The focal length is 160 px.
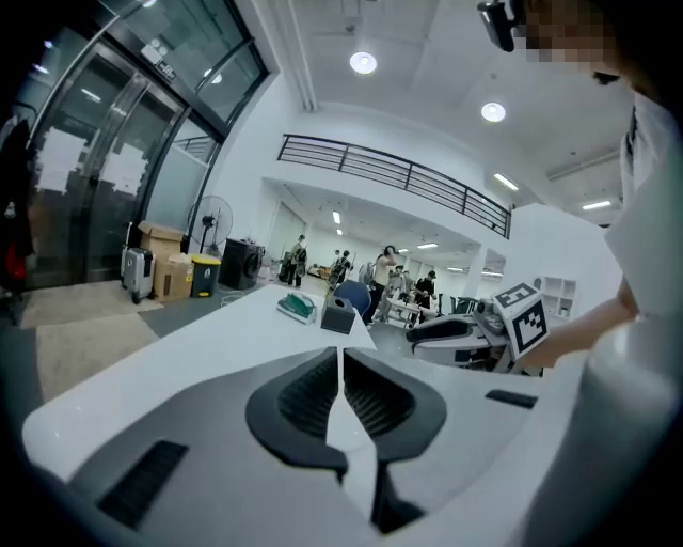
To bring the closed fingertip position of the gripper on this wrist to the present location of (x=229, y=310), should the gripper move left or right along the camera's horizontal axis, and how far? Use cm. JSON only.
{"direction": "left", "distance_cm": 40.4}

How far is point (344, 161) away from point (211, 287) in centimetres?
362.8

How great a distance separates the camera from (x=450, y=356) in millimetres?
176

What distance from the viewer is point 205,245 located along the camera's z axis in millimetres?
2203

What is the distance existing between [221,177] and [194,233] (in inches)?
41.31

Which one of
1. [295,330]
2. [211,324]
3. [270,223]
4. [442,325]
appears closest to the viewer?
[442,325]

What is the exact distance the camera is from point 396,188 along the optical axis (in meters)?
3.162

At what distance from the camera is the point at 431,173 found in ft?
10.584

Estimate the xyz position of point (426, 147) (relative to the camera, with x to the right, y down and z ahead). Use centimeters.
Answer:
(226.1, -316.9, 325.9)

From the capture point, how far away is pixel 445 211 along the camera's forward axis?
10.192 feet

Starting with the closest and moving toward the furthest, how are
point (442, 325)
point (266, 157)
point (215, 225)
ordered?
1. point (442, 325)
2. point (215, 225)
3. point (266, 157)

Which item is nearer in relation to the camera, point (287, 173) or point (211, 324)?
point (211, 324)

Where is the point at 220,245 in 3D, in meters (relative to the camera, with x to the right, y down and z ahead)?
(-2.187, -0.469, 2.573)

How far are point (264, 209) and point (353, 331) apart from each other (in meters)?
4.174

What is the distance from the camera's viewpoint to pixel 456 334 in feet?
0.723

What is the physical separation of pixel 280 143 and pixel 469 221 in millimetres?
4962

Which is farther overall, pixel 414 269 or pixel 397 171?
pixel 414 269

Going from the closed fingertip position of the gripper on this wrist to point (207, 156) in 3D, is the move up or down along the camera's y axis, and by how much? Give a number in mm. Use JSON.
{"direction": "up", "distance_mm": 2056}

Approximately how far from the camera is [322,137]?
3327 mm

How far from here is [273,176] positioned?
10.789 ft

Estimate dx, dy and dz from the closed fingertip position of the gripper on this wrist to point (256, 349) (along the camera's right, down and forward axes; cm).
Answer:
(-22.6, 15.8, 26.7)

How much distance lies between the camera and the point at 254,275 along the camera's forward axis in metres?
3.017

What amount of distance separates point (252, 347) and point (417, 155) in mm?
4761

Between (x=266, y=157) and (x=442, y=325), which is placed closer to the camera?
(x=442, y=325)

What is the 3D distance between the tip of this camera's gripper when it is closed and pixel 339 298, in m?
0.688

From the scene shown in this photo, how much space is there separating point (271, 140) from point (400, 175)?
10.160ft

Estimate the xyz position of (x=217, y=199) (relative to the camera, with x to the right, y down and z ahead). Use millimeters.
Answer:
(-2069, -1217, 2230)
